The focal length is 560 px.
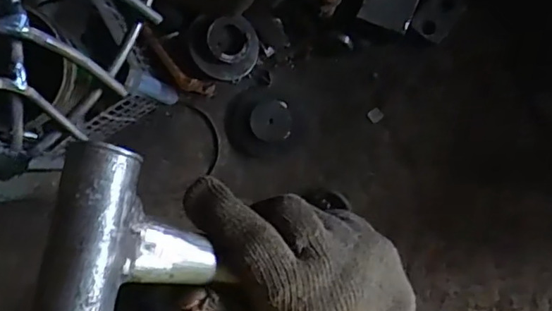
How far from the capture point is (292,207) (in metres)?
0.27

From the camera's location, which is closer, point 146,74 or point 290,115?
point 146,74

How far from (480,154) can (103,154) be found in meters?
1.02

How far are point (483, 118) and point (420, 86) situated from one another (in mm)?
139

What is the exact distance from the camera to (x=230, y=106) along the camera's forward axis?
1139 millimetres

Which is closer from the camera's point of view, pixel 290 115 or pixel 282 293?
pixel 282 293

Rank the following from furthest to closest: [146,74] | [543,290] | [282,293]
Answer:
1. [543,290]
2. [146,74]
3. [282,293]

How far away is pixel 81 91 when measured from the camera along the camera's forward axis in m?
1.03

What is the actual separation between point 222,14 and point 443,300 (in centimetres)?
70.8

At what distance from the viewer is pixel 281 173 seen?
1.14 meters

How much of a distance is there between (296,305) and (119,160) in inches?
3.99

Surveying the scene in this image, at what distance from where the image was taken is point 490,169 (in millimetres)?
1118

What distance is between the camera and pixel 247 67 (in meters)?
1.05

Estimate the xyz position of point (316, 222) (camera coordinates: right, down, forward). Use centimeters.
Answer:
(2.0, 3.2, 27.4)

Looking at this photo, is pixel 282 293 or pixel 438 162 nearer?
pixel 282 293

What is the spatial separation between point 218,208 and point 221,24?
796 mm

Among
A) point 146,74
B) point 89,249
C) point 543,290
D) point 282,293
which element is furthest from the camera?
point 543,290

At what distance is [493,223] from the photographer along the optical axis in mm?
1123

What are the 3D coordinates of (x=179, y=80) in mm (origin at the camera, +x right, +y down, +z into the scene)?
(-174, -135, 1008)

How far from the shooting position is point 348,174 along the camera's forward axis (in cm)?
116.0

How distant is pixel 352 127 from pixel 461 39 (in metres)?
0.27

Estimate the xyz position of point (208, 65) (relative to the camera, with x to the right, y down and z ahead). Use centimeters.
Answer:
(-12.4, -16.4, 102.4)

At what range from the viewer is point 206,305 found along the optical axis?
0.26 meters
